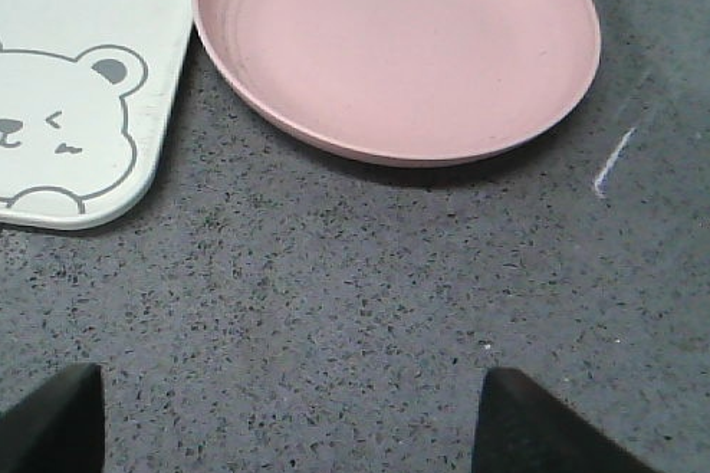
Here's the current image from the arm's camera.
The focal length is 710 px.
In gripper terms, how much left/right and up/down until the tool tip points at the pink plate near [397, 40]? (in millimeters) Tell me briefly.
Move 55 mm to the right and 35 mm up.
if the hand moves 400 mm straight ahead, does it still fall short of the pink plate near [397, 40]
No.
